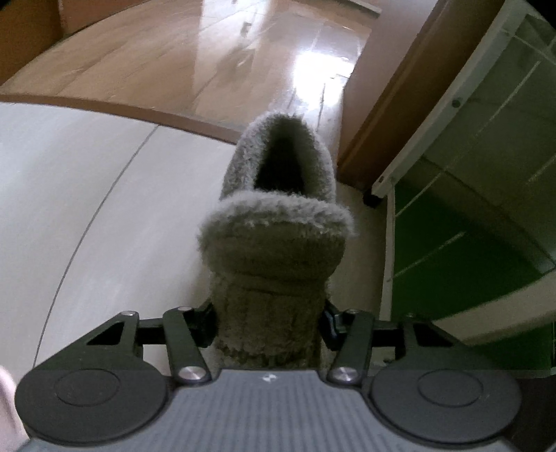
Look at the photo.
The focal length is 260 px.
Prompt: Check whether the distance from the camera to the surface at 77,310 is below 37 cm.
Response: Yes.

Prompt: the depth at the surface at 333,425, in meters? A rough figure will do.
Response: 0.04 m.

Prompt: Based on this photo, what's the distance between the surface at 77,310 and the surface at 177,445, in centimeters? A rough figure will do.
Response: 24 cm.

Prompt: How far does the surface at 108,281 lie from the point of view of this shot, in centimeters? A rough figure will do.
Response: 21 cm.

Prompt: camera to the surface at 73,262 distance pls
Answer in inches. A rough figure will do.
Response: 8 in.

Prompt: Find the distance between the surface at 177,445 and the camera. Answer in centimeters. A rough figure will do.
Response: 3 cm.

